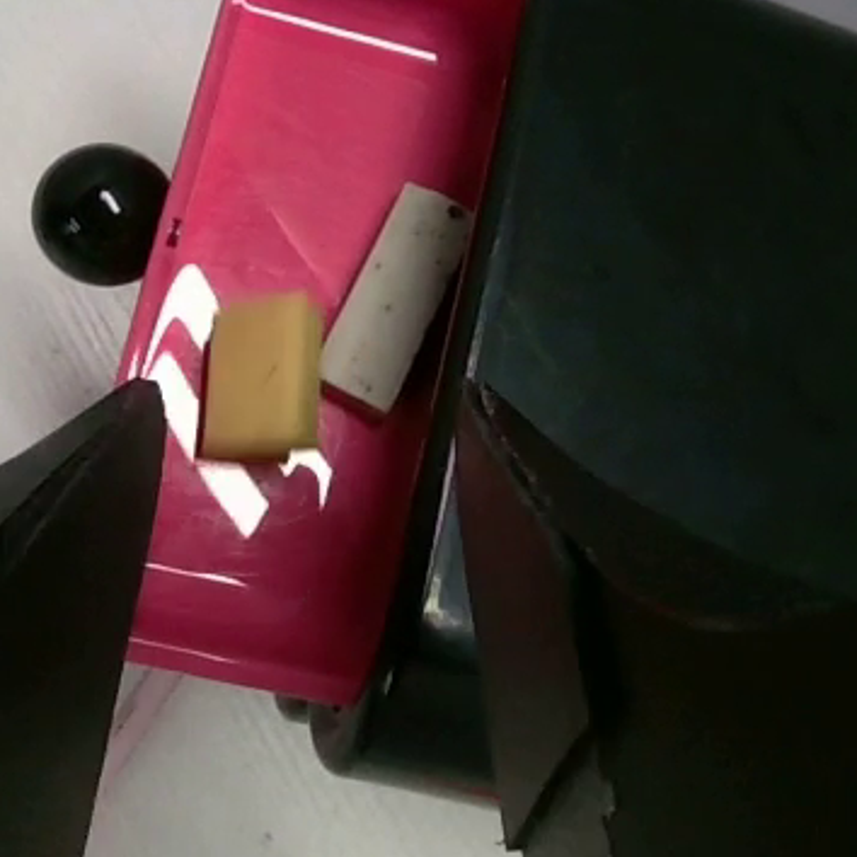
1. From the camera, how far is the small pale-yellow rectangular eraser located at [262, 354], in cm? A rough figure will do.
20 centimetres
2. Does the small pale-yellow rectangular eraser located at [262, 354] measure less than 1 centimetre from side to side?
no
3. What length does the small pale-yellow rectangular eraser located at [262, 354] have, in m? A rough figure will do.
0.03 metres
